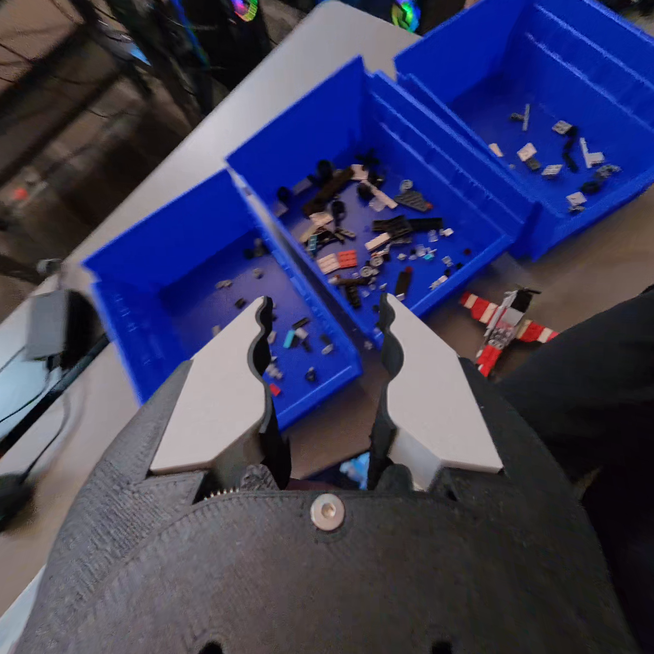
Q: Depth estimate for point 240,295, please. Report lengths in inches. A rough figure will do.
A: 16 inches
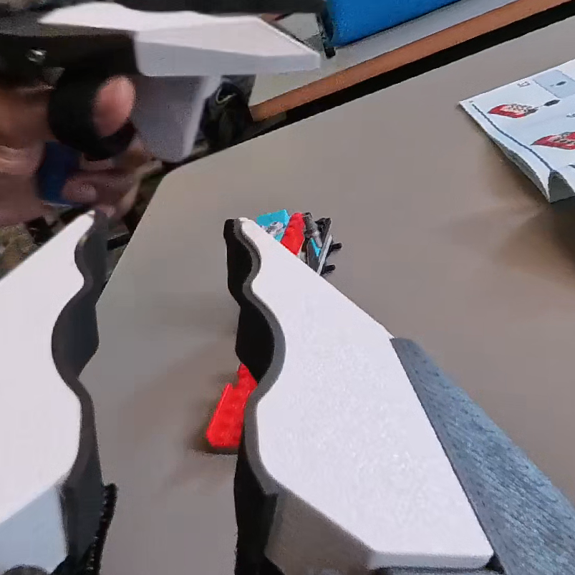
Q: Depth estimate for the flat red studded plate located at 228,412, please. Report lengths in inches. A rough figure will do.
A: 10 inches
